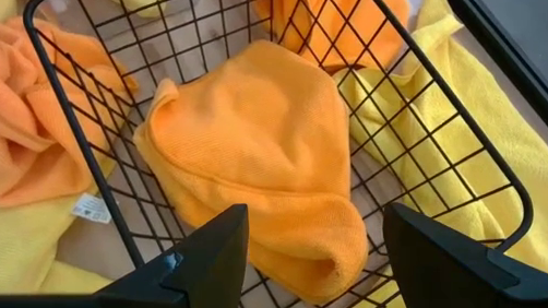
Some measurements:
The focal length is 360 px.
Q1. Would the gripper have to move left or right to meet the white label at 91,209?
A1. Left, I think.

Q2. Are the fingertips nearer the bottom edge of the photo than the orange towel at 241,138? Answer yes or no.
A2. Yes.

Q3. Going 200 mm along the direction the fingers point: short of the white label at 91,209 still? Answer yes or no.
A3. No.

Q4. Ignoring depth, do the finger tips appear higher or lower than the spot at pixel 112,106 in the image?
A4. In the image, the finger tips appear lower than the spot at pixel 112,106.

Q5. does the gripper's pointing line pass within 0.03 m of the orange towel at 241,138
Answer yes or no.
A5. No.

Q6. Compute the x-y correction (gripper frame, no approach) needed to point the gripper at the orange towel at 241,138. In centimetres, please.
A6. Move 5 cm left and 3 cm down.

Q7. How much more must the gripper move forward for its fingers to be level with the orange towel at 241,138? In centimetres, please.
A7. Around 18 cm forward.

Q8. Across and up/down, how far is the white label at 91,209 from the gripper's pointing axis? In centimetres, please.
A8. The gripper should go 17 cm left and 8 cm down.

